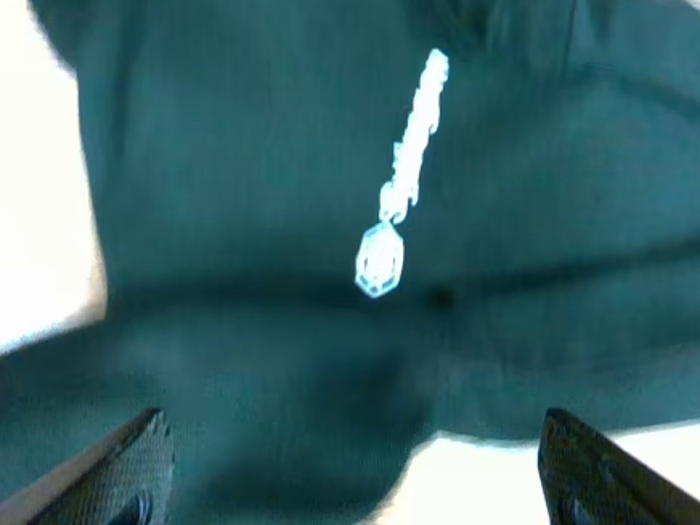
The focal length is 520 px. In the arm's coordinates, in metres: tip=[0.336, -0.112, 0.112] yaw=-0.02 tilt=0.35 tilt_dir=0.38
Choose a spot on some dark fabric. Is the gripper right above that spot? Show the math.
Dark fabric: at (636, 291)
Spot straight below the gripper: (258, 243)
Offset right in the picture ≈ 0.202 m
Offset up in the picture ≈ -0.047 m
Picture right, in the arm's axes = (cos(yaw), sin(yaw)) = (cos(-0.02), sin(-0.02)) = (1.000, -0.020)
Picture up, in the arm's axes = (-sin(yaw), cos(yaw)) = (0.020, 1.000)
Move = offset right × picture right + offset up × picture up = 0.202 × (1.000, -0.020) + (-0.047) × (0.020, 1.000) = (0.201, -0.051) m
New position = tip + move = (0.336, -0.112) + (0.201, -0.051) = (0.537, -0.163) m
Length of the move = √(0.201² + (-0.051)²) = 0.207 m
Lined up (within 0.02 m)? 0.207 ≥ 0.02, so no
